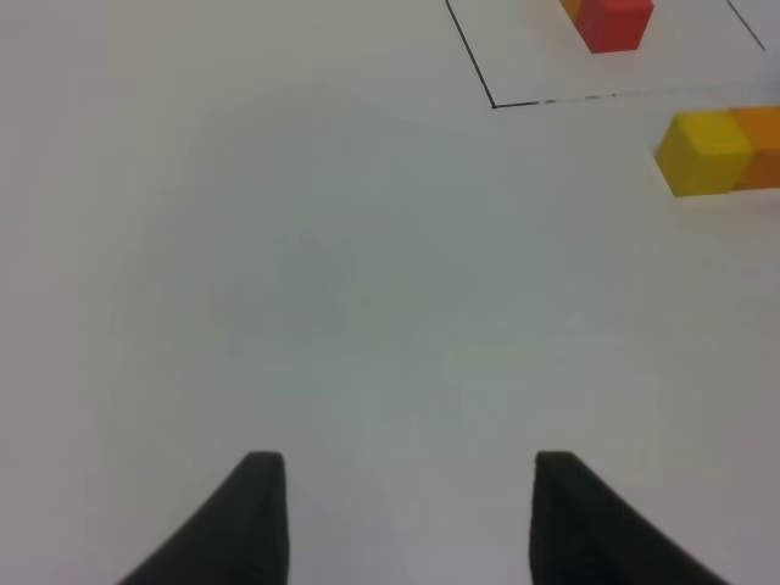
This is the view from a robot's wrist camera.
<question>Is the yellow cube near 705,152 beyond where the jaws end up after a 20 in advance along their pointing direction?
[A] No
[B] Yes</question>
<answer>[A]</answer>
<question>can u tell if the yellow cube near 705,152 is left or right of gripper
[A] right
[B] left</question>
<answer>[A]</answer>
